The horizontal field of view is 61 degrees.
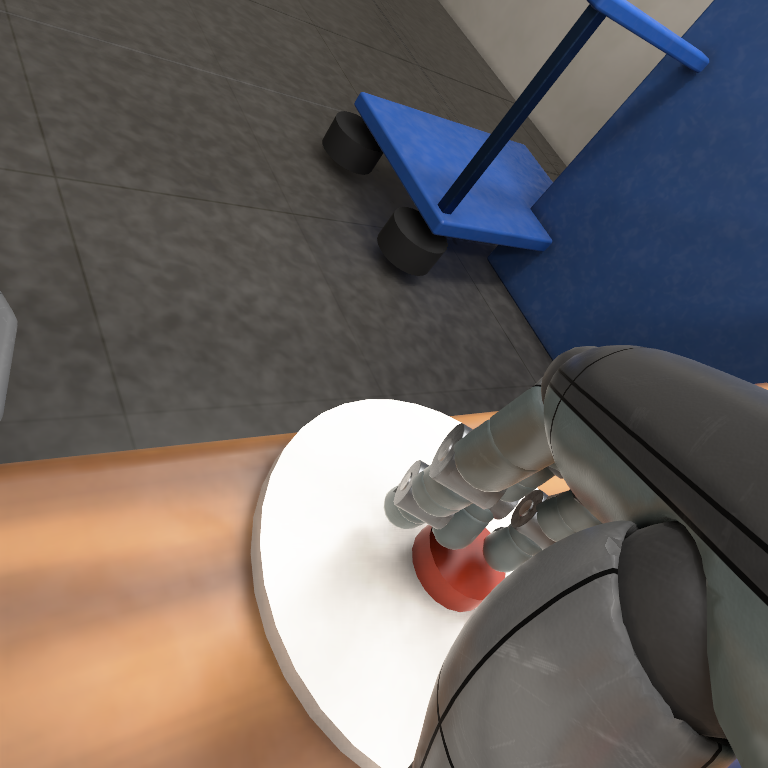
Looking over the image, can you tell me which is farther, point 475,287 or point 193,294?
point 475,287

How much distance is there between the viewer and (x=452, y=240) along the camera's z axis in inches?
86.26

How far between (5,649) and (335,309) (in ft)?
4.861

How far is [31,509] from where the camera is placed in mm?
195

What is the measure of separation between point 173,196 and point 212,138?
0.326 metres

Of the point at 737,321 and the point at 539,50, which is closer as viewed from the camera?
the point at 737,321

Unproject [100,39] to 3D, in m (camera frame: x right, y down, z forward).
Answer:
(-0.772, -0.938, 1.787)

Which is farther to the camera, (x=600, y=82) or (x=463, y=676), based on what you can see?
(x=600, y=82)

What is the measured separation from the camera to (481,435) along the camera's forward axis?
0.560ft

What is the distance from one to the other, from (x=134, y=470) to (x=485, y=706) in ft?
0.538

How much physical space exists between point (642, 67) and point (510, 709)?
3530 millimetres

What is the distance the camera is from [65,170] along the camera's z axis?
4.644 feet

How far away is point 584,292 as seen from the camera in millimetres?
1962

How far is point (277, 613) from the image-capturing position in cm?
20.8

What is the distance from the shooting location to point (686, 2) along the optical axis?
9.469 ft

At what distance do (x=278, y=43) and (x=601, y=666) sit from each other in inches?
104.95

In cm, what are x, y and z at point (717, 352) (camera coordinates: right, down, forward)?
(85.5, -8.1, 168.2)

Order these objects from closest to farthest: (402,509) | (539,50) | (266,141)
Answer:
1. (402,509)
2. (266,141)
3. (539,50)

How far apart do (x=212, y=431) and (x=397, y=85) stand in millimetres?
2094

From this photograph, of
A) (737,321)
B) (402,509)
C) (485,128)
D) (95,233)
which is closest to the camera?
(402,509)

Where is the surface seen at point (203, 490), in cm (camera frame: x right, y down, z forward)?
(-6.3, 3.7, 22.9)

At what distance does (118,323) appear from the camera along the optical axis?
4.092 feet

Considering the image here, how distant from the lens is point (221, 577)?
21.3cm
